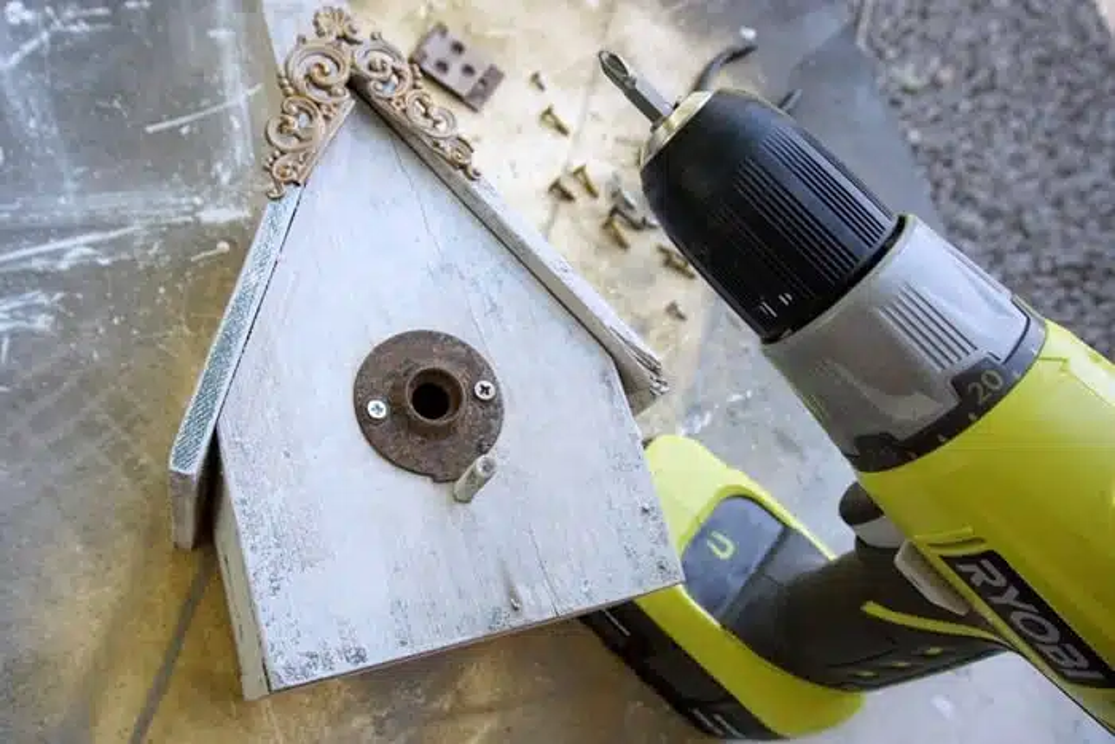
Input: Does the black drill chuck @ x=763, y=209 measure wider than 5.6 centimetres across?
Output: no
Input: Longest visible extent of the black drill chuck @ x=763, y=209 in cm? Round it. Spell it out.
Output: six centimetres
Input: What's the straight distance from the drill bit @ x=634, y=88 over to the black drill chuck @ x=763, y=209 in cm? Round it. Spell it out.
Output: five centimetres
